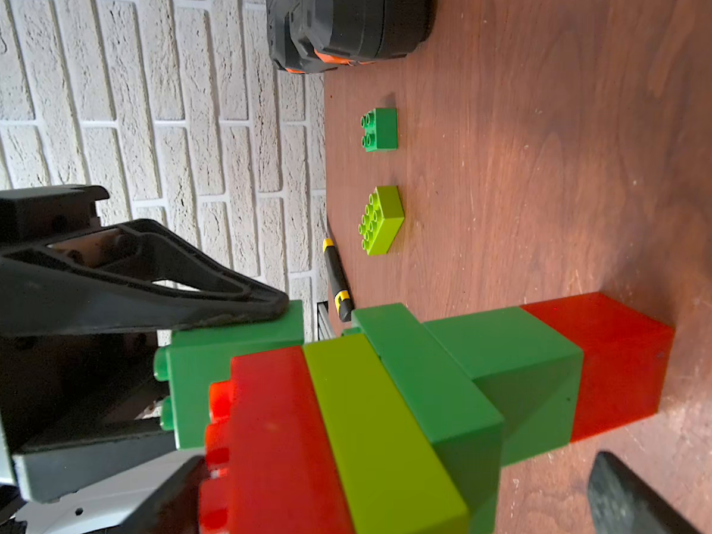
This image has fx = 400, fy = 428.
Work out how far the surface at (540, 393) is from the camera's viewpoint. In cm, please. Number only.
10.8
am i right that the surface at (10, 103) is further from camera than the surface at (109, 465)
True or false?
true
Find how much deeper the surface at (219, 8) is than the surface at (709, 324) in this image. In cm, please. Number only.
49.5
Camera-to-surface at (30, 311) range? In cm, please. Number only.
14.2
